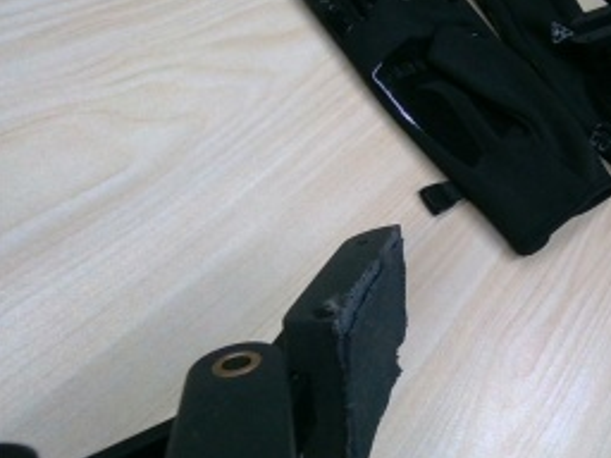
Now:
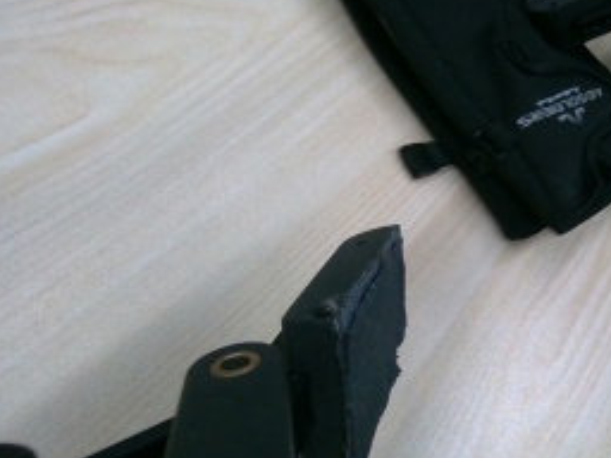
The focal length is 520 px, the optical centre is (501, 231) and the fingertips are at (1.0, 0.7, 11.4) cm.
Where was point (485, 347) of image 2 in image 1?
[469, 361]
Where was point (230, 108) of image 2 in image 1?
[247, 156]
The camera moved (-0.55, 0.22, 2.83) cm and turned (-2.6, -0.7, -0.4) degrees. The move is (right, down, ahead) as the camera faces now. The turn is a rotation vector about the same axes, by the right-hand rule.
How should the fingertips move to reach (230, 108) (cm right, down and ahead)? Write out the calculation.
Same point in image 1: (247, 156)
Lens distortion: small
With the camera's turn undone = (247, 156) rotated by (2.6, 0.7, 0.4) degrees = (254, 130)
Shift in x = 254 − 230 = 24 px
Pixels from centre = 254 − 501 = -247 px
Depth = (focal length × move right − pixels from centre × move ahead) / shift = (520 × (-0.55) − (-247) × 2.83) / 24 = (-286 − (-699.01)) / 24 = 413.01 / 24 = 17.2 cm
Right of the camera = (x − centre x) × depth / focal length = (230 − 501) × 17.2 / 520 = -9.0 cm
Down from the camera = (y − centre y) × depth / focal length = (108 − 231) × 17.2 / 520 = -4.1 cm
From the fingertips = (right, down, depth) − fingertips = (-9.0, -4.1, 17.2) − (1.0, 0.7, 11.4) = (-10.0, -4.8, 5.8) cm
Between the fingers? no
